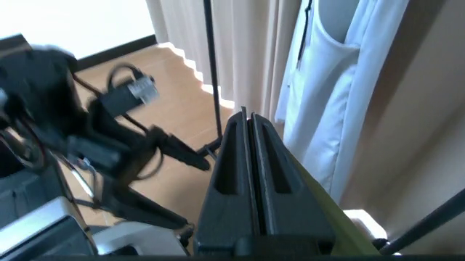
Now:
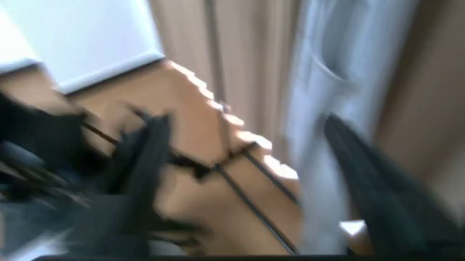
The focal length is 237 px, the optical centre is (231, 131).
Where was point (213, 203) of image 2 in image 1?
[204, 186]
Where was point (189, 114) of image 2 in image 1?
[181, 97]
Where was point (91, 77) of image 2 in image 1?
[79, 58]
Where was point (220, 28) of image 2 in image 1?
[213, 5]
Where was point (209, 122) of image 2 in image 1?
[201, 107]
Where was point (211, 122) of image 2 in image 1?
[203, 106]
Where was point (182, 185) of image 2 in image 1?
[173, 169]
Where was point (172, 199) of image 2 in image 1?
[163, 182]
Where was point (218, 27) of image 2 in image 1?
[211, 3]
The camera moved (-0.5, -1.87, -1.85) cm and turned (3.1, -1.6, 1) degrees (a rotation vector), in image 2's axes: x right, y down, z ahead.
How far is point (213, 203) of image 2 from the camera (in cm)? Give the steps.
Same point in image 1: (204, 186)
Lens distortion: small
Corrected for the turn = (204, 186) rotated by (-3.1, 1.6, -1) degrees = (211, 200)
Parallax in y = 200 − 203 = -3 px, too small to triangulate
Estimated depth ≈ 101.4 cm
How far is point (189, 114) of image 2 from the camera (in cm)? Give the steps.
Same point in image 1: (181, 97)
Lens distortion: small
Corrected for the turn = (181, 97) rotated by (-3.1, 1.6, -1) degrees = (188, 111)
Parallax in y = 111 − 114 = -3 px, too small to triangulate
Estimated depth ≈ 142.9 cm
